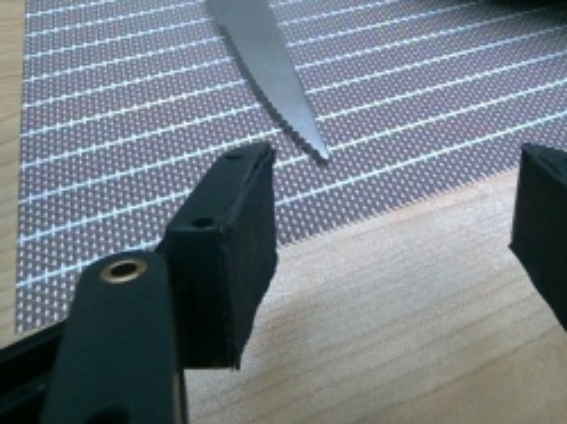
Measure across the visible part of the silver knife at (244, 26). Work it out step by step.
Physical size ≈ 2.1 cm
Opposite edges: (222, 36), (272, 15)
Size in pixels = √((272 - 222)² + (36 - 15)²) = 54 px
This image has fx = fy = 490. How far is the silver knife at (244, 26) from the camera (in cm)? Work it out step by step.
Depth = focal length × physical size / size in pixels = 490 × 2.1 / 54 = 19.1 cm
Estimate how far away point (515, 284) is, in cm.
12.3
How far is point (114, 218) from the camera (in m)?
0.131
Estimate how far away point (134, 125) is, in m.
0.151
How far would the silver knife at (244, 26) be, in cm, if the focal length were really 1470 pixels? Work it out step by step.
Depth = focal length × physical size / size in pixels = 1470 × 2.1 / 54 = 57.2 cm
